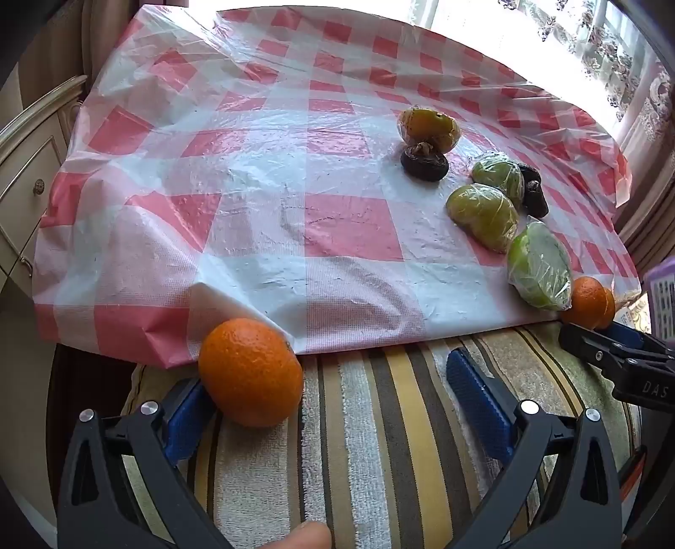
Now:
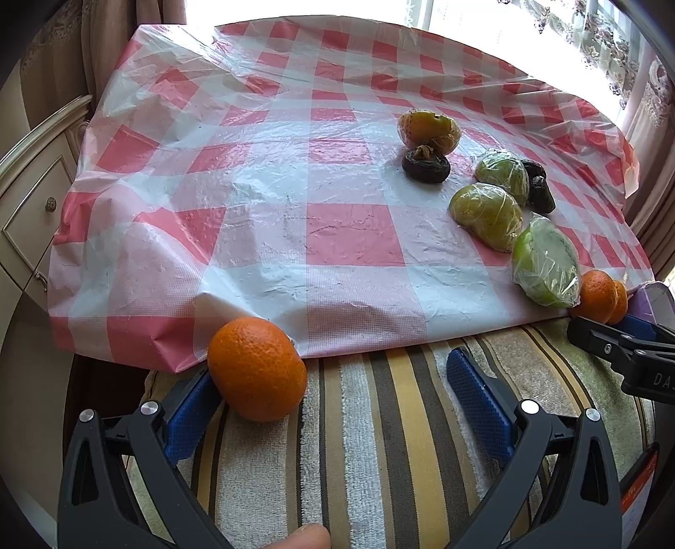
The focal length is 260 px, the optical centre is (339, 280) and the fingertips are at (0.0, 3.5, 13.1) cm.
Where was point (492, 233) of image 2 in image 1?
[489, 233]
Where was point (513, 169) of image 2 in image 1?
[510, 172]
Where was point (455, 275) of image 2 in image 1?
[452, 273]
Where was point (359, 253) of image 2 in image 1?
[358, 247]
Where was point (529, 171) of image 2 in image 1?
[525, 175]
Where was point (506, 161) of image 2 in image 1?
[504, 163]
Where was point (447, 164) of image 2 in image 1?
[446, 163]
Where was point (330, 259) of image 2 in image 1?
[329, 250]
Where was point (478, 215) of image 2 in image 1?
[475, 215]
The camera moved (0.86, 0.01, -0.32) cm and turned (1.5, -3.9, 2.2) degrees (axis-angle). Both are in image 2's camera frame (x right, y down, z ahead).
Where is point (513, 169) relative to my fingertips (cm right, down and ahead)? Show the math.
Match in image 1: (510, 172)
Lens distortion: too large to triangulate
Depth ~ 18.4 cm
Right of the camera ~ 16.0 cm
Down from the camera ~ -10.2 cm
From the fingertips = (right, down, depth) - fingertips = (16.0, -10.2, 18.4) - (0.0, 3.5, 13.1) = (16.0, -13.7, 5.3) cm
Between the fingers? no
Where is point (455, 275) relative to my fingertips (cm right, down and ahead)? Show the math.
Match in image 1: (452, 273)
Lens distortion: small
Without the rotation = (452, 273) rotated by (-1.5, 3.9, -2.2) degrees = (473, 275)
Parallax in x = 473 - 455 = 18 px
Pixels from centre = 473 - 339 = 134 px
Depth = (focal length * move right - pixels from centre * move ahead) / parallax = (260 * 0.86 - 134 * (-0.32)) / 18 = (223.6 - (-42.88)) / 18 = 266.48 / 18 = 14.8 cm
Right of the camera ~ 7.1 cm
Down from the camera ~ -0.3 cm
From the fingertips = (right, down, depth) - fingertips = (7.1, -0.3, 14.8) - (0.0, 3.5, 13.1) = (7.1, -3.8, 1.7) cm
Between the fingers? no
